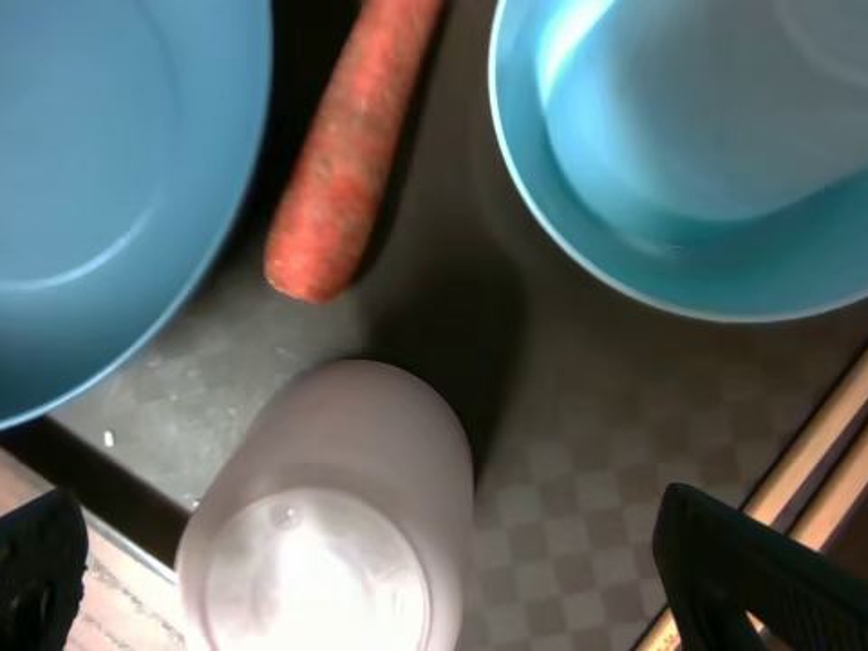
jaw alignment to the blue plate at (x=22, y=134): 11.5 centimeters left, 4.7 centimeters up.
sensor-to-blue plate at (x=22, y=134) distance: 19.8 centimeters.
